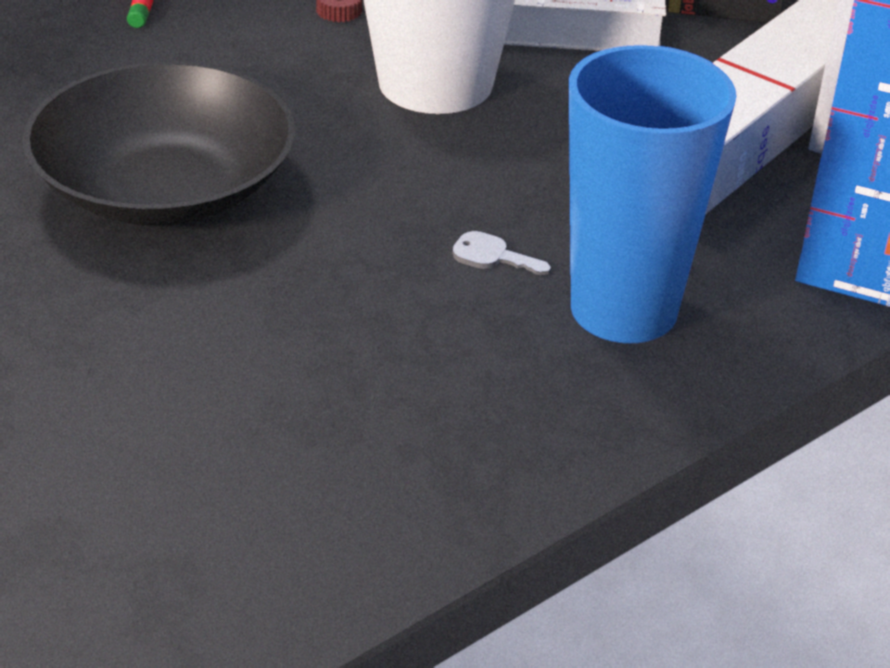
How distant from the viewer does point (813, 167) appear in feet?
2.76

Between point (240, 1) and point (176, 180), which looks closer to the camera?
point (176, 180)

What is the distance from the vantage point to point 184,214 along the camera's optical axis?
2.472 ft

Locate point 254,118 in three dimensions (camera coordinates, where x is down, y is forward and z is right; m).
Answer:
(-0.104, 0.824, -0.092)

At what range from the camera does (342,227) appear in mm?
789

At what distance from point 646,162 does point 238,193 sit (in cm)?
19.5

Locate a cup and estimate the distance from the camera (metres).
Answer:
[641,183], 0.670 metres

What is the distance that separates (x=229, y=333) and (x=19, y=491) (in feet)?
0.40

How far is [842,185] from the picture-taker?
2.396ft

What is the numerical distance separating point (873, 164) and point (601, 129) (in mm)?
133

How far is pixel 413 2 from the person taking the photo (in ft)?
2.68

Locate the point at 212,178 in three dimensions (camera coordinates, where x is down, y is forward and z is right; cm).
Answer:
(-7.4, 80.9, -11.0)

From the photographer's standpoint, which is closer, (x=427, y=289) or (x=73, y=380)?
(x=73, y=380)

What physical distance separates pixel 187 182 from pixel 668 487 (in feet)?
0.93

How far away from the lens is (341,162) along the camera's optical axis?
831mm

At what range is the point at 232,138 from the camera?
2.715 feet

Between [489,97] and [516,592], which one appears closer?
[516,592]

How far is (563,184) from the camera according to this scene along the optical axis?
2.700 ft
